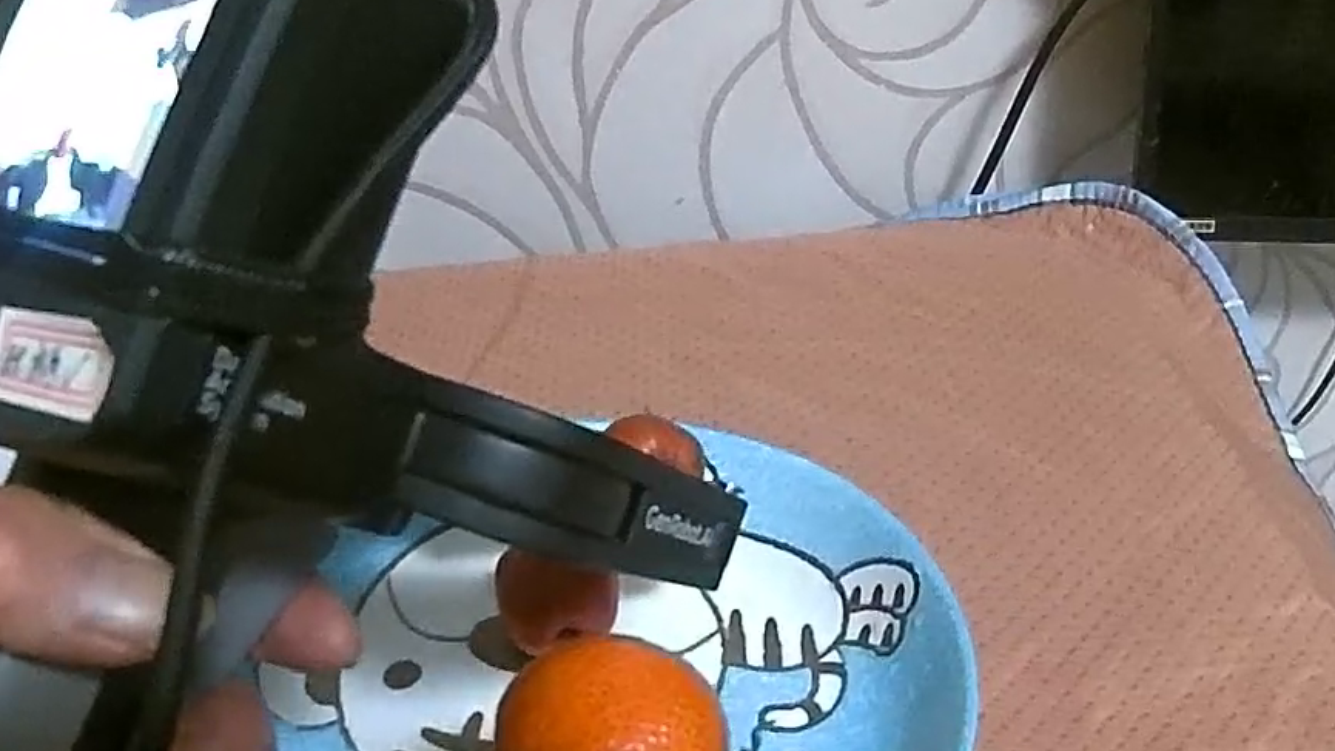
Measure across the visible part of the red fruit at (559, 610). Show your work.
Physical size: about 3.2 cm
Edge pixels: (495, 595), (613, 624)
Apparent size = sqrt((613 - 495)^2 + (624 - 595)^2) = 122 px
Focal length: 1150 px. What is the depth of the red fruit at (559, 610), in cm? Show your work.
Distance from the camera = focal length * physical size / apparent size = 1150 * 3.2 / 122 = 30.2 cm
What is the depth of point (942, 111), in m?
0.586
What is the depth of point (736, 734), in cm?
28.3
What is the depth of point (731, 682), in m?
0.298
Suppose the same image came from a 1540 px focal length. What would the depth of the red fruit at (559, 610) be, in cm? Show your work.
Distance from the camera = focal length * physical size / apparent size = 1540 * 3.2 / 122 = 40.4 cm
